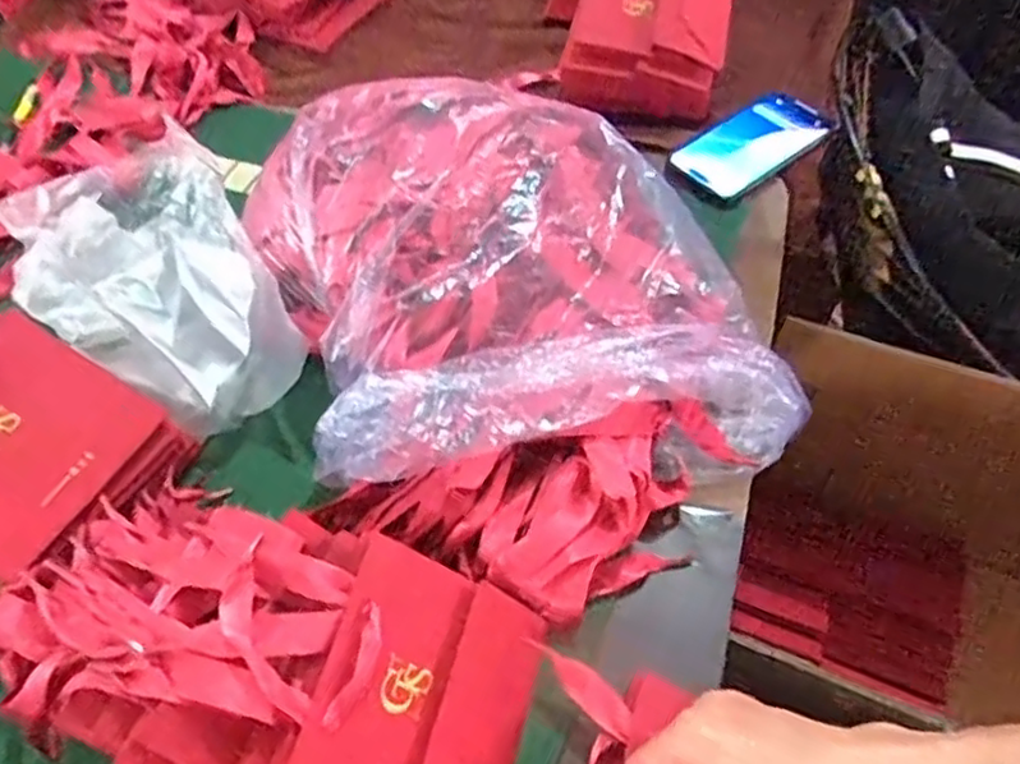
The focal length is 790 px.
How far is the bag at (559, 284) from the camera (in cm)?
55.4
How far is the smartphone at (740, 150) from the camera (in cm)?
71.5
